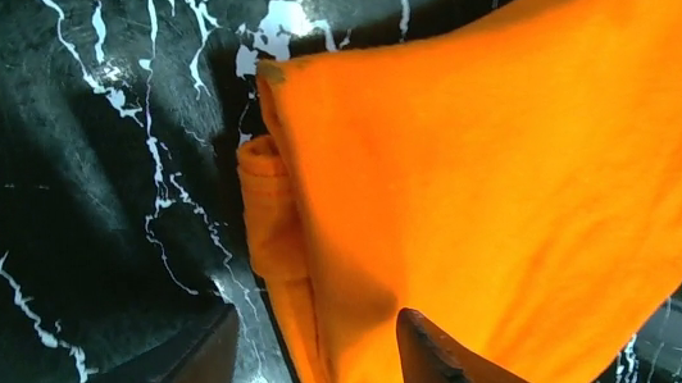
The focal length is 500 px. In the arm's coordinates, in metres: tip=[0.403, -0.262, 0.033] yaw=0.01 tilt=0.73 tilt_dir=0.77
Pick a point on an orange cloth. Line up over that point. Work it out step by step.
Orange cloth: at (496, 176)
Where the gripper would land: (317, 319)
Gap right in the image ≈ 0.061 m
Gap up in the image ≈ 0.038 m
Image right, in the arm's axes = (cos(yaw), sin(yaw)) = (cos(0.01), sin(0.01)) = (1.000, 0.010)
Image up, in the arm's axes = (-sin(yaw), cos(yaw)) = (-0.010, 1.000)
Move = gap right * image right + gap up * image up = 0.061 * (1.000, 0.010) + 0.038 * (-0.010, 1.000) = (0.061, 0.039) m
Target = tip + move = (0.403, -0.262) + (0.061, 0.039) = (0.464, -0.223) m
Distance to move = sqrt(0.061^2 + 0.039^2) = 0.072 m
Lined up to begin with (within 0.02 m)? 0.072 >= 0.02, so no
